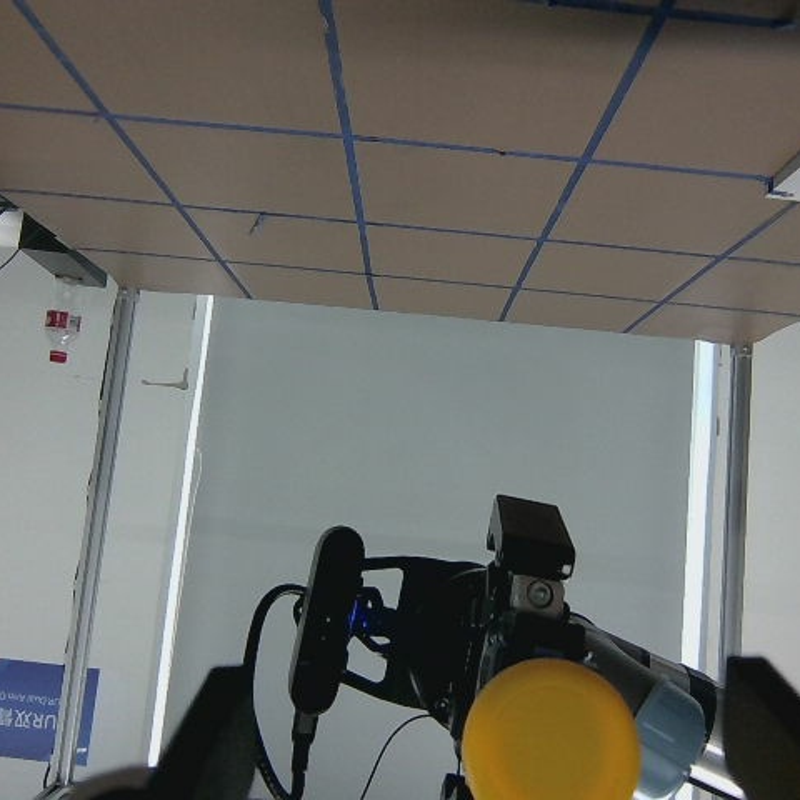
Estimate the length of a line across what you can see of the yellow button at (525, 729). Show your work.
Actual size ≈ 4.2 cm
Opposite edges: (465, 729), (634, 729)
Size in the image = 634 − 465 = 169 px
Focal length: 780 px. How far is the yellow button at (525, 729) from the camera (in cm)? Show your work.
Depth = focal length × actual size ÷ size in the image = 780 × 4.2 ÷ 169 = 19.4 cm
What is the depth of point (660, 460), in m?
2.47
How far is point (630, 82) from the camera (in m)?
0.63
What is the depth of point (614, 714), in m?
0.19
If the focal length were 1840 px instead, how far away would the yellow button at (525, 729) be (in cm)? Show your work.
Depth = focal length × actual size ÷ size in the image = 1840 × 4.2 ÷ 169 = 45.7 cm
